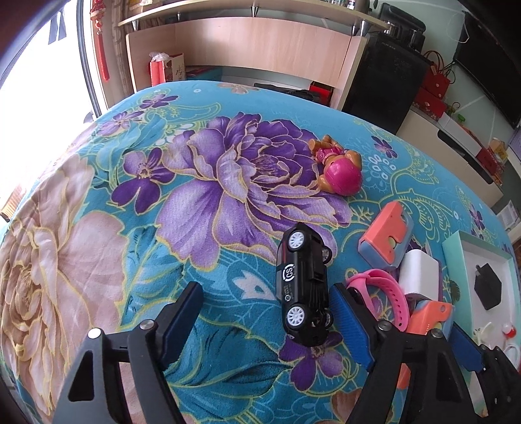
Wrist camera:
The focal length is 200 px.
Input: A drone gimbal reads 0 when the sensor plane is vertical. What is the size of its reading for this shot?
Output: Roughly 54 deg
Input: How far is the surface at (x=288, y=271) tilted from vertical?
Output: Roughly 32 deg
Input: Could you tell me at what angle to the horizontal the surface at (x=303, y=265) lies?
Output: Roughly 6 deg
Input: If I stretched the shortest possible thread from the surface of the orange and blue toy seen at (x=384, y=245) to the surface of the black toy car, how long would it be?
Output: Roughly 42mm
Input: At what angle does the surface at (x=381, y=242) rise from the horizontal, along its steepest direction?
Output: Roughly 1 deg
